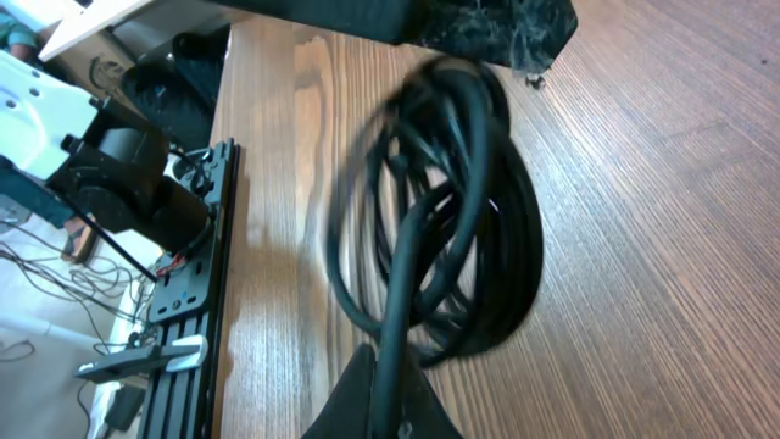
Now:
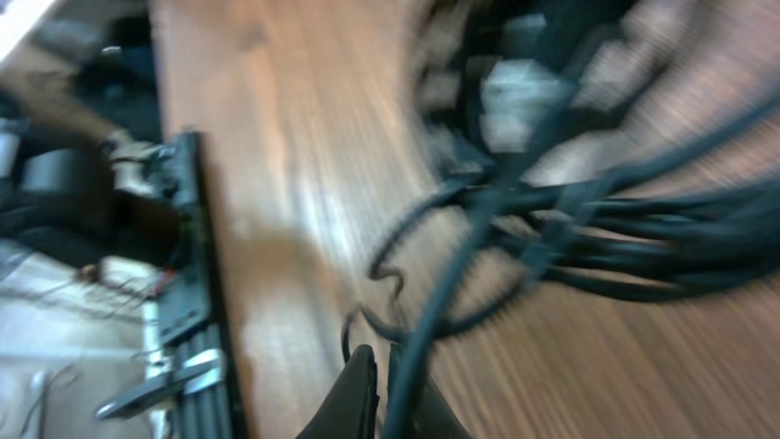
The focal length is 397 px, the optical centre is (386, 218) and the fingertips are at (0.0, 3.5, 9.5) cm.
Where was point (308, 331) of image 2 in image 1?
[291, 339]
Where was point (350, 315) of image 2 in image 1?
[331, 333]
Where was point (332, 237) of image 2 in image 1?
[333, 261]
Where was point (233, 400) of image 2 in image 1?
[207, 387]
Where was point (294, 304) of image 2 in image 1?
[285, 313]
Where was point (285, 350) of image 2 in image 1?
[266, 352]
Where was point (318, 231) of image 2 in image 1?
[323, 254]
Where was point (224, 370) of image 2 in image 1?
[205, 357]
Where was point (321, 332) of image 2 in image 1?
[302, 342]
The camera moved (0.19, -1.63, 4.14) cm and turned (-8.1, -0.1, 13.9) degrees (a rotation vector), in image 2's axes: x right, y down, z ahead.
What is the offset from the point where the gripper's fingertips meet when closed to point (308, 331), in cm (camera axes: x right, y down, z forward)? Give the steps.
Same point in image 1: (291, 339)
Lens distortion: small
With the camera's turn undone = (291, 339) rotated by (8.1, 0.1, -13.9) degrees = (319, 299)
Disparity in y = 299 - 331 = -32 px
Pixels from centre = 299 - 218 = 81 px
Depth = (focal length * move down - pixels from centre * move ahead) / disparity = (397 * (-1.63) - 81 * 4.14) / (-32) = (-647.11 - 335.34) / (-32) = -982.45 / (-32) = 30.7 cm
Right of the camera = (x - centre x) * depth / focal length = (308 - 386) * 30.7 / 397 = -6.0 cm
Down from the camera = (y - centre y) * depth / focal length = (331 - 218) * 30.7 / 397 = 8.7 cm
From the fingertips = (right, down, depth) - fingertips = (-6.0, 8.7, 30.7) - (0.0, 3.5, 9.5) = (-6.0, 5.2, 21.2) cm
Between the fingers? no
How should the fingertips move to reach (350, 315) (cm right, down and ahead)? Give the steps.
Same point in image 1: (331, 333)
Lens distortion: small
With the camera's turn undone = (331, 333) rotated by (8.1, 0.1, -13.9) degrees = (355, 284)
Disparity in y = 284 - 315 = -31 px
Pixels from centre = 284 - 218 = 66 px
Depth = (focal length * move down - pixels from centre * move ahead) / disparity = (397 * (-1.63) - 66 * 4.14) / (-31) = (-647.11 - 273.24) / (-31) = -920.35 / (-31) = 29.7 cm
Right of the camera = (x - centre x) * depth / focal length = (350 - 386) * 29.7 / 397 = -2.7 cm
Down from the camera = (y - centre y) * depth / focal length = (315 - 218) * 29.7 / 397 = 7.3 cm
From the fingertips = (right, down, depth) - fingertips = (-2.7, 7.3, 29.7) - (0.0, 3.5, 9.5) = (-2.7, 3.8, 20.2) cm
Between the fingers? no
